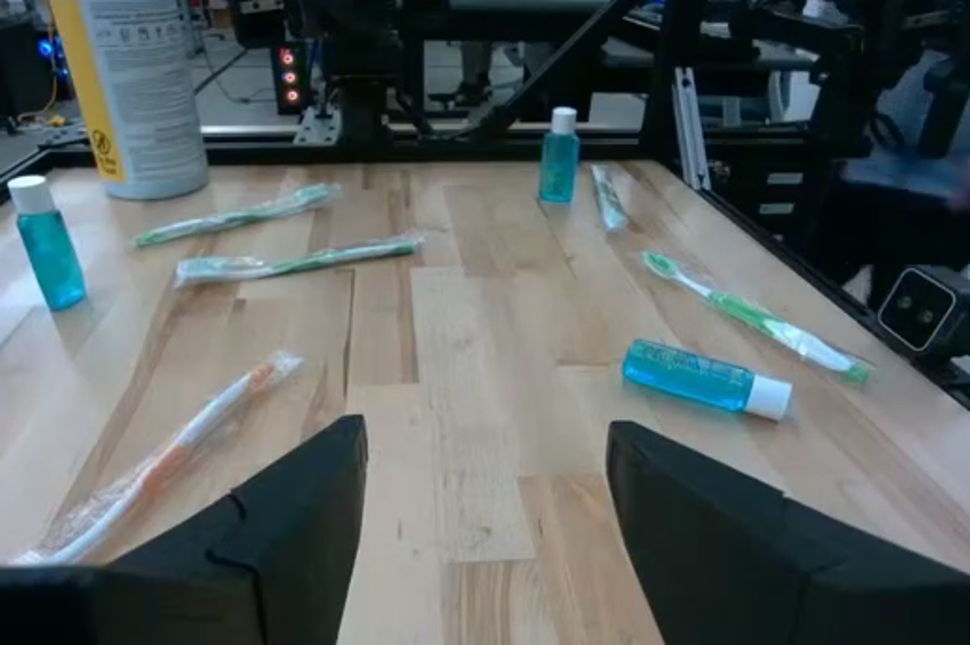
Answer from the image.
Question: Which way should I jog the tool to line it up with the small blue bottle located at [42, 222], left or right?
Answer: left

Question: How far off is the white cap located at [768, 404] from whoever took this picture? Use inches.
Answer: 13.1

Question: How far forward is the small blue bottle located at [42, 222], measured from the fingertips along where the gripper points? Use inches.
Answer: 12.1

Question: You're trying to reach the white cap located at [768, 404]. Move left or right?
Answer: right

